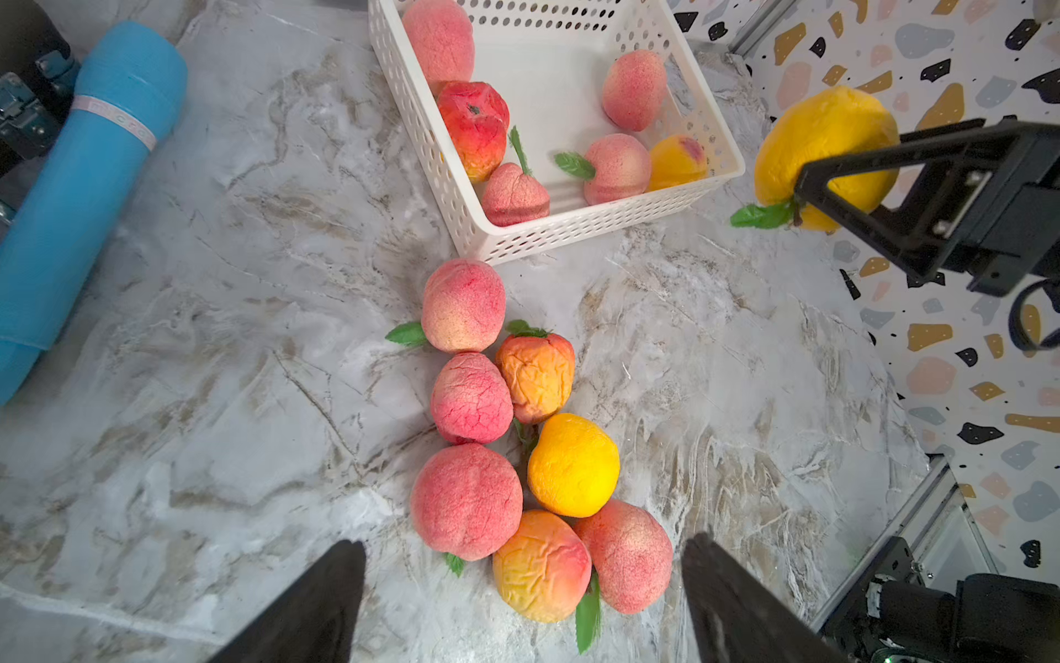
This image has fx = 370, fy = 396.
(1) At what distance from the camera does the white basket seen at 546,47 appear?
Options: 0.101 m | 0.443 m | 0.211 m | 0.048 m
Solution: 0.443 m
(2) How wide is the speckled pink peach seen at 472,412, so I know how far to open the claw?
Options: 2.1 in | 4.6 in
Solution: 2.1 in
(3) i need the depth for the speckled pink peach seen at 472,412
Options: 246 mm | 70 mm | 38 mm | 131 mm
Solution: 246 mm
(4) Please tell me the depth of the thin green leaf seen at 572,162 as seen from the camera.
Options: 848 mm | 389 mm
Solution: 389 mm
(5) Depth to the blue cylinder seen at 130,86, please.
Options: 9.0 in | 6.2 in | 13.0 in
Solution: 9.0 in
